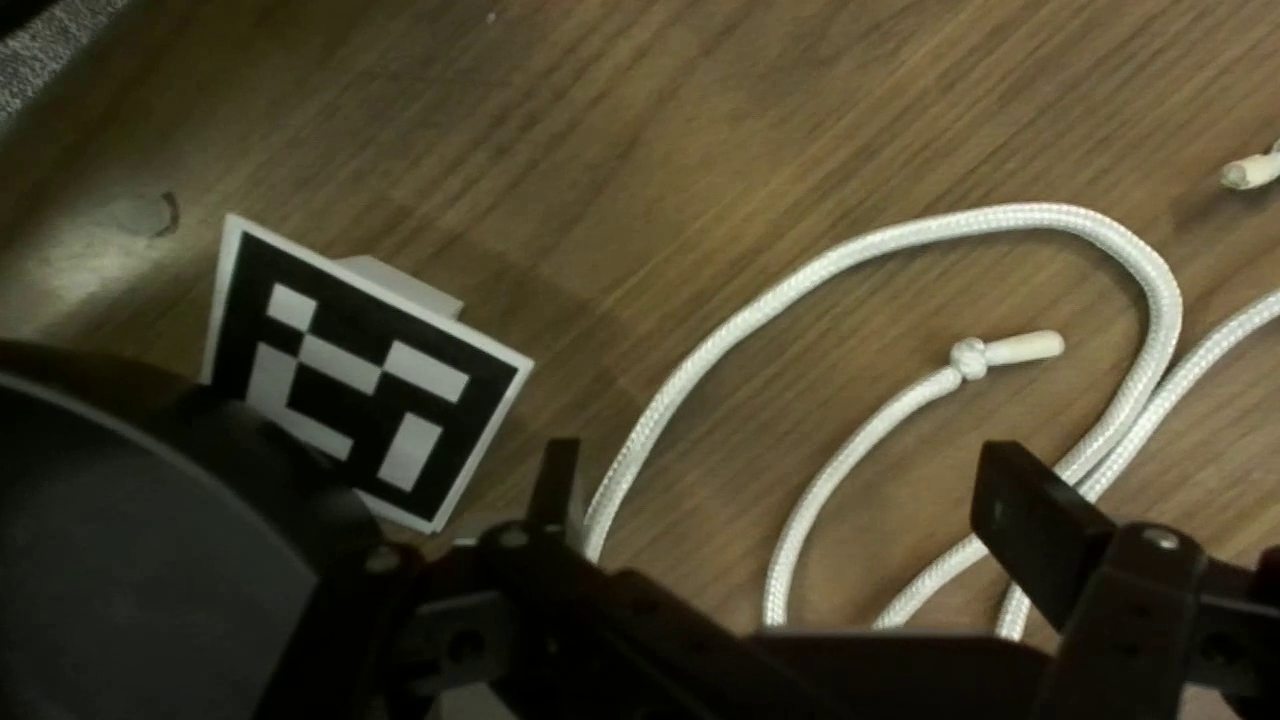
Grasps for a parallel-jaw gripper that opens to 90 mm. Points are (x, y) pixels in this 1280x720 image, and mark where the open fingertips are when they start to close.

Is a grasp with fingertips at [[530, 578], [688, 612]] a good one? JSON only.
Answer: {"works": false, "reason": "misses"}

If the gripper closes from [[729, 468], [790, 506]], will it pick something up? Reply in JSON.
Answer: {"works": false, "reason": "misses"}

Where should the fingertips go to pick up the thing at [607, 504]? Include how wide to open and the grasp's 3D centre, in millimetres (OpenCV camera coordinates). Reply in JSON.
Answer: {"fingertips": [[567, 451], [669, 495]], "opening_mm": 30, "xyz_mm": [-6, 29, 195]}

